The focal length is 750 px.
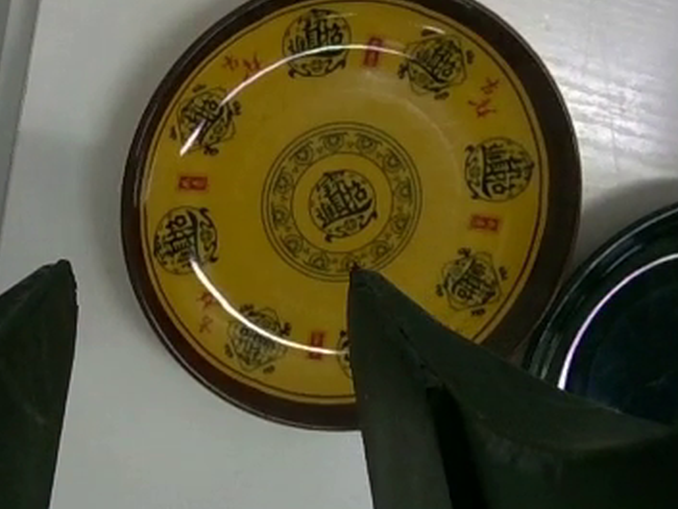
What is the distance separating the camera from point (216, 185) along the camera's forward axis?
241mm

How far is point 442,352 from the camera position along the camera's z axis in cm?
10.1

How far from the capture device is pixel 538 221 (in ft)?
0.868

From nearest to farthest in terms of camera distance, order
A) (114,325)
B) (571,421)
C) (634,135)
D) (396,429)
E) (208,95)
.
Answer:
(571,421) < (396,429) < (208,95) < (114,325) < (634,135)

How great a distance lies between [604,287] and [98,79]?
185 mm

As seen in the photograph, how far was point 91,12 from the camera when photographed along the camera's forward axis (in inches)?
8.71

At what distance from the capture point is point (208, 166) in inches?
9.38

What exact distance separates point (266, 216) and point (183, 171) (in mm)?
32

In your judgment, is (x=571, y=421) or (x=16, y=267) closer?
(x=571, y=421)

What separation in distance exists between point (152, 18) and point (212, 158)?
0.048 metres

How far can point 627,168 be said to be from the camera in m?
0.277

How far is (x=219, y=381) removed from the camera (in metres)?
0.248

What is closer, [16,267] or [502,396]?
[502,396]

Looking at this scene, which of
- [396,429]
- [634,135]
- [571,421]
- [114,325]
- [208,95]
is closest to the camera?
[571,421]

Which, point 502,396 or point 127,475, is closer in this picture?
point 502,396

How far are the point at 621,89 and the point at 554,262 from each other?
0.211 ft

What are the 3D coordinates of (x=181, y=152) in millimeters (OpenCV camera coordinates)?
(-50, -32, 232)

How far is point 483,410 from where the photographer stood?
8.1 centimetres

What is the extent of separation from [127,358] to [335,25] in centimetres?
13.1

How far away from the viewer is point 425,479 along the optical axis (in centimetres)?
9.1

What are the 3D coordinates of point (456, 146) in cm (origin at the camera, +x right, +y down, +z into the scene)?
(3.9, -3.6, 25.7)

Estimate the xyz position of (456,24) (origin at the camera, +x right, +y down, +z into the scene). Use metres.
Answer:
(0.036, -0.072, 0.236)

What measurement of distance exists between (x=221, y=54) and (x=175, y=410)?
12.5 centimetres
